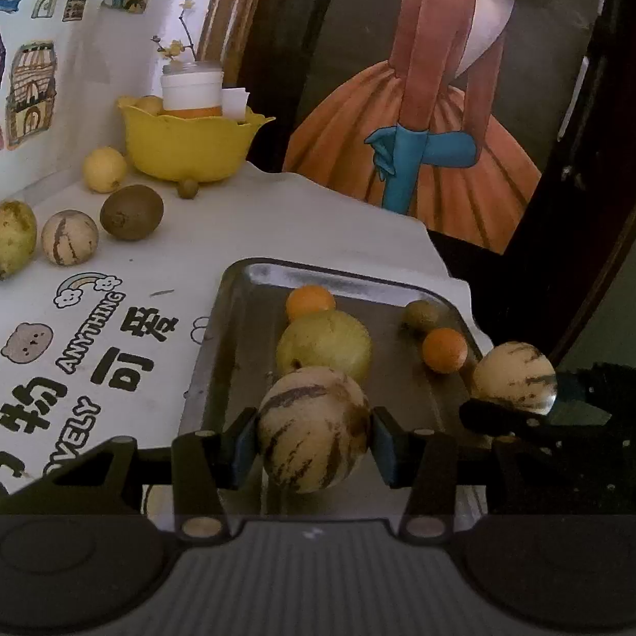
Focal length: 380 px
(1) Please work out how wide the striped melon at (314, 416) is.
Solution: 1.7 inches
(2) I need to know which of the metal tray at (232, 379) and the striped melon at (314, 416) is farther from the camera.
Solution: the metal tray
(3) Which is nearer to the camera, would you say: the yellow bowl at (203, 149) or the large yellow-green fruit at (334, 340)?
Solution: the large yellow-green fruit
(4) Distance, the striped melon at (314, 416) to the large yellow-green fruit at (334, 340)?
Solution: 2.7 inches
